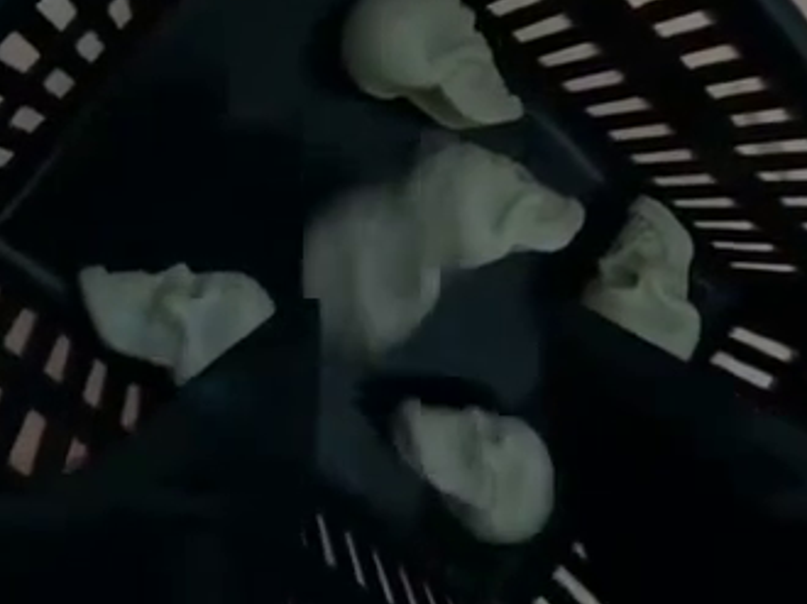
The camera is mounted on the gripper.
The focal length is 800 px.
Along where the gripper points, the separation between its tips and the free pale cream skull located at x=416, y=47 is 3.5 centimeters.
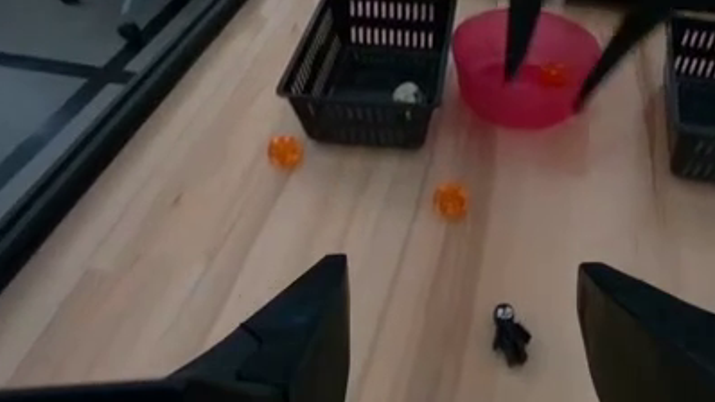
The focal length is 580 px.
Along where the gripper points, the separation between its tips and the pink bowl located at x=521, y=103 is 33.8 centimeters.
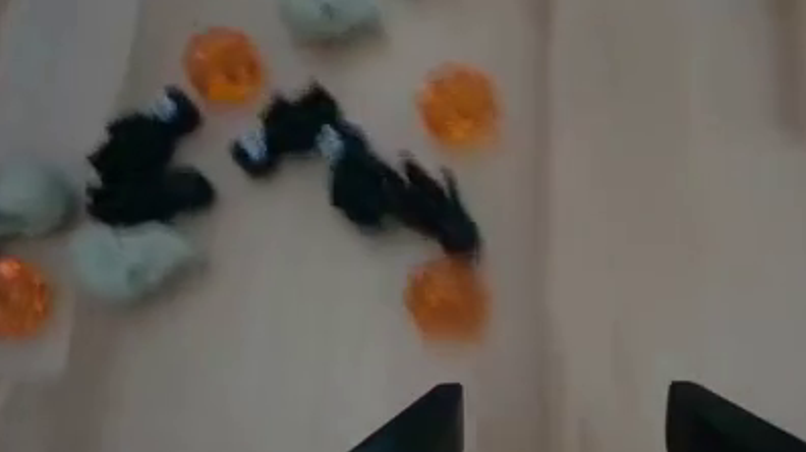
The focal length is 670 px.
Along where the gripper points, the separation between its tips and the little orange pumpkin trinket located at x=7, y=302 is 8.0 centimeters.
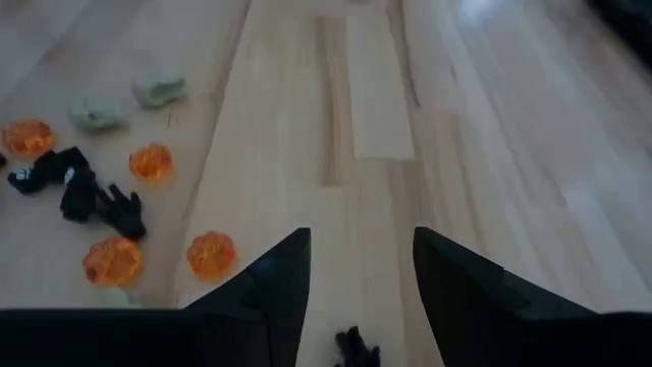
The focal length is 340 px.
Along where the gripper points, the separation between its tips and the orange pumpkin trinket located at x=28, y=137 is 9.5 centimeters.
